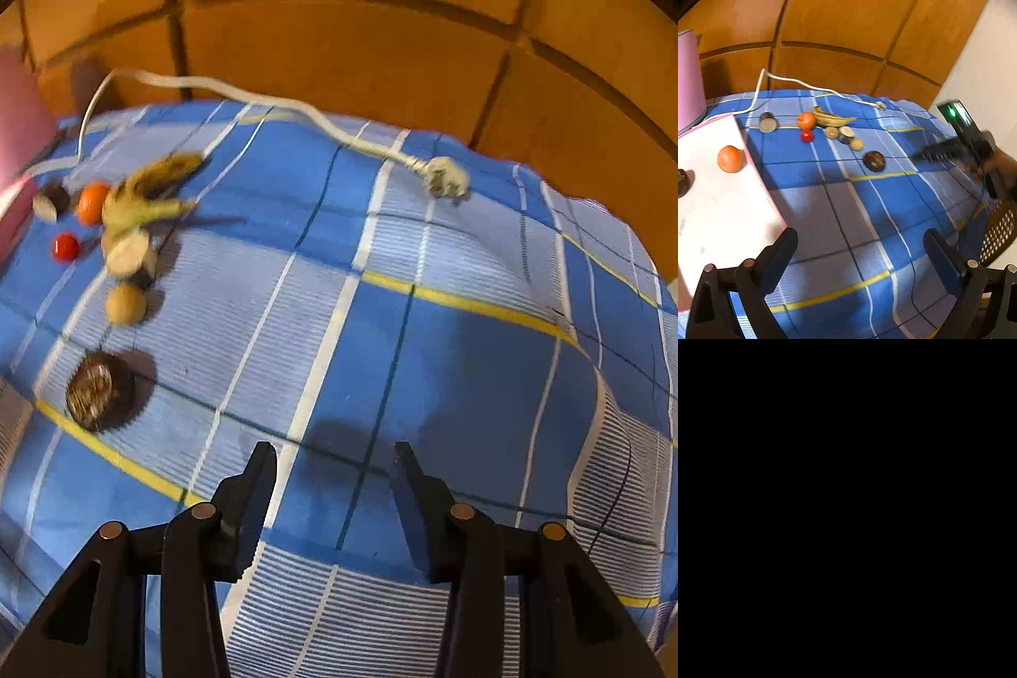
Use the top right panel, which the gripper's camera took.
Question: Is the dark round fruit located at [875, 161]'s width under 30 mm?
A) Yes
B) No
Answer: B)

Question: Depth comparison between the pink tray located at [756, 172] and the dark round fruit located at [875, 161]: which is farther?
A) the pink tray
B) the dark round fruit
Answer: B)

